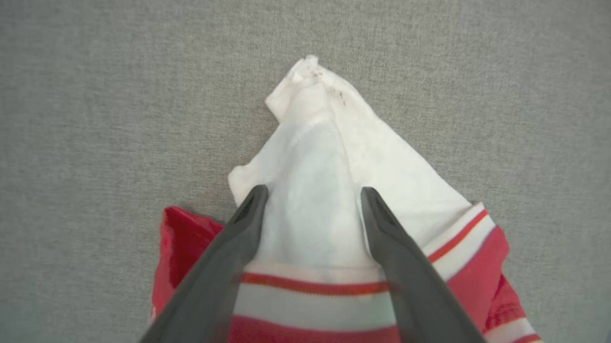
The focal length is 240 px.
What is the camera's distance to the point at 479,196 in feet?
0.432

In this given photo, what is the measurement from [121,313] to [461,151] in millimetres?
208

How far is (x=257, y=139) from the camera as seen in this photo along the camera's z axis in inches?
4.63

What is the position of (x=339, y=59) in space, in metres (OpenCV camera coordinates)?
(0.018, -0.056, 0.118)

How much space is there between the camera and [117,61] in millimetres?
110

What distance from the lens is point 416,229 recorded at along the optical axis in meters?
0.123

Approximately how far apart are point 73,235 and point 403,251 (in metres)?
0.159

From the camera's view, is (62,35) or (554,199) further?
(554,199)

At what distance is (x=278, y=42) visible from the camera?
0.377 ft

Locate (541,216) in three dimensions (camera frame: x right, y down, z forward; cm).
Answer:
(14.5, 2.9, 13.7)

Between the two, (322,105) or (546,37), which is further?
(546,37)

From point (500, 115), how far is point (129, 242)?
213 mm

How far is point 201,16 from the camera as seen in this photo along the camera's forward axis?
0.111 meters

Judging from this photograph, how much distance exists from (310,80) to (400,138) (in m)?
0.054

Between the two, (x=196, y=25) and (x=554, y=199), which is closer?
(x=196, y=25)

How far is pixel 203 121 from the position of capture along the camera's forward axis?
0.378ft

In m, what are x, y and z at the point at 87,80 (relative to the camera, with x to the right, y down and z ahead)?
(-0.106, -0.044, 0.110)

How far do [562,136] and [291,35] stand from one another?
0.170 m

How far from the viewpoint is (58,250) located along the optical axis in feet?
0.389

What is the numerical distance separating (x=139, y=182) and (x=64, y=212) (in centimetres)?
4.4

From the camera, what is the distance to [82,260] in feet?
0.393
